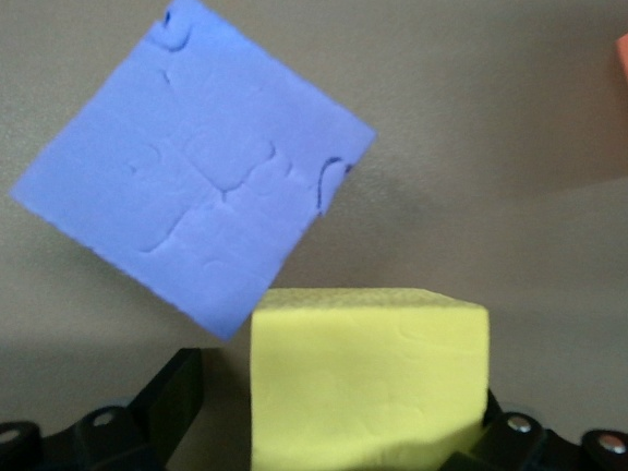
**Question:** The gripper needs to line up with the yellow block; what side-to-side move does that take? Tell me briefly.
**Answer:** 1.4 cm right, roughly.

